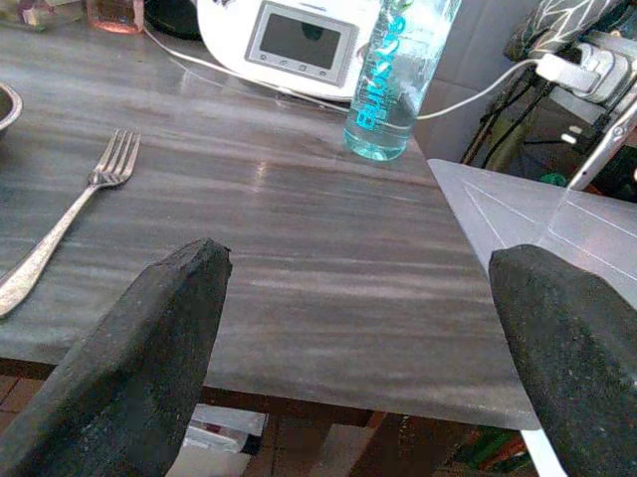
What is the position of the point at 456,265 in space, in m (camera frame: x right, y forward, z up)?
(0.099, 0.288, -0.024)

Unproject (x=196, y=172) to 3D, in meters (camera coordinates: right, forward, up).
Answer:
(-0.093, 0.309, 0.046)

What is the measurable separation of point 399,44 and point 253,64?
0.674 feet

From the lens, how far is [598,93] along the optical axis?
1.660 ft

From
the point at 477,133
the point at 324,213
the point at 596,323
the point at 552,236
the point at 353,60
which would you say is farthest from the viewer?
the point at 477,133

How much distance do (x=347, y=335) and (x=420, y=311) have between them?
54 mm

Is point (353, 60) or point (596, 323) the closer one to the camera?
point (596, 323)

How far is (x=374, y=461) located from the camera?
0.838ft

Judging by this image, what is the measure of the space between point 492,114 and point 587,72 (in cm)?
20.7

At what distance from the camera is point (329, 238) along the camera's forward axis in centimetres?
27.9

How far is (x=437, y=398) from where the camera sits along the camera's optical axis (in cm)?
19.4

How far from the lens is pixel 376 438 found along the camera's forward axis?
0.227m

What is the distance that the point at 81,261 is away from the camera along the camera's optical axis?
0.209 meters

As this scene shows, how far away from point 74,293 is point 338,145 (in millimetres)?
295

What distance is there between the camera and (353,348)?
0.672ft

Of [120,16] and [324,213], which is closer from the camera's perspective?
[324,213]

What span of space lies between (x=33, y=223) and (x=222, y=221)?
4.12 inches

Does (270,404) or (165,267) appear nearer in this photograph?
(165,267)

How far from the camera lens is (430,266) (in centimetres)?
28.0

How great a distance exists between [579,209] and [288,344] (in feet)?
1.328

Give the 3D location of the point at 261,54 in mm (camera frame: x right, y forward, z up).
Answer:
(-68, 484, 215)

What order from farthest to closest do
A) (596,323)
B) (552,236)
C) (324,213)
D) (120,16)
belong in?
(120,16), (552,236), (324,213), (596,323)

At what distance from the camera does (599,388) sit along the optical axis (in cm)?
6.3
